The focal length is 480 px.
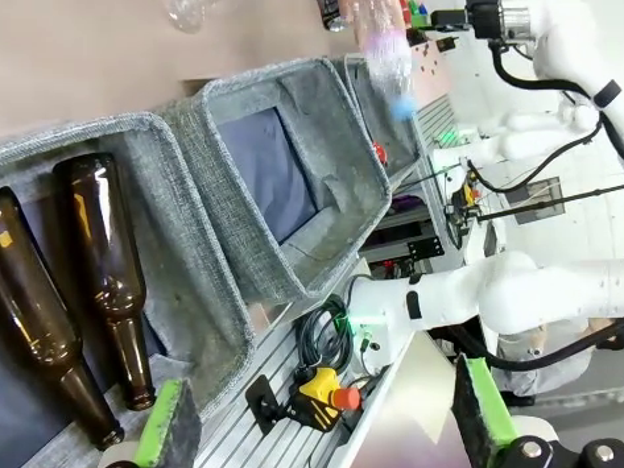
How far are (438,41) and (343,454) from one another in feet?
7.41

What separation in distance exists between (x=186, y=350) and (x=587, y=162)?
3.19 meters

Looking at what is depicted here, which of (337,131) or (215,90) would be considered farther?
(337,131)

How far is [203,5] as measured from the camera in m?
0.54

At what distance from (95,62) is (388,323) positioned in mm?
738

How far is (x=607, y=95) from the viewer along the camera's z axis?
0.64 m

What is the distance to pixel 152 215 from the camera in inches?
14.82

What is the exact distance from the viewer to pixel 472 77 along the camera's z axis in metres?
3.02

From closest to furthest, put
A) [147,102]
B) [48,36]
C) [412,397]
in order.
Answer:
[48,36] < [147,102] < [412,397]

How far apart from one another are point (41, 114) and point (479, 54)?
10.283 feet

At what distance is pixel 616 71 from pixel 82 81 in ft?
11.04

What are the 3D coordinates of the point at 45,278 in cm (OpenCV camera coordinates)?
(-16.9, 2.7, 27.0)

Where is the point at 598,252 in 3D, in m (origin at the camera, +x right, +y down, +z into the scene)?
(2.107, 0.116, 3.086)

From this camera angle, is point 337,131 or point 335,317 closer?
point 337,131

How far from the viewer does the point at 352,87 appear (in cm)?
90.6

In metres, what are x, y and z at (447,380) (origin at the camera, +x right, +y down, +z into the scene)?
(0.376, 0.401, 1.241)

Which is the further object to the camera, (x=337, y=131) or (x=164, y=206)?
(x=337, y=131)

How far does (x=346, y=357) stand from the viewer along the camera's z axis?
91.3 cm

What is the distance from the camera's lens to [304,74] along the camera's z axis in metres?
0.62

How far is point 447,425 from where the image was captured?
3.636 feet

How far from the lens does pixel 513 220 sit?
10.504 feet

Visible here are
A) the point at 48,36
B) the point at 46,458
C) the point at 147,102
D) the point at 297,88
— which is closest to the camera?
the point at 46,458

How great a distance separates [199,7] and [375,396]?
805 millimetres
